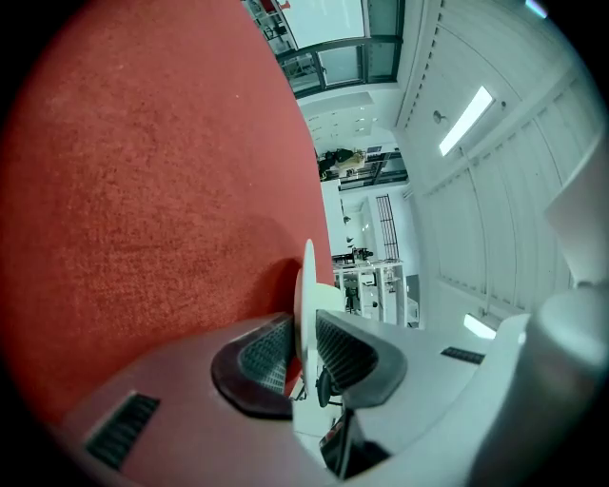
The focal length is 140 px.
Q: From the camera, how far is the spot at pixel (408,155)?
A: Approximately 2.47 m.
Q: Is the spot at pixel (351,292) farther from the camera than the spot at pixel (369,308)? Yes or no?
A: Yes.
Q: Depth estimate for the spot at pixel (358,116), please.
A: Approximately 1.95 m.
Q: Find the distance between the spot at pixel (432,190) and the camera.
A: Approximately 2.02 m.
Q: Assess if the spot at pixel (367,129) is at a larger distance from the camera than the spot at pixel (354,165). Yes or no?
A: No.
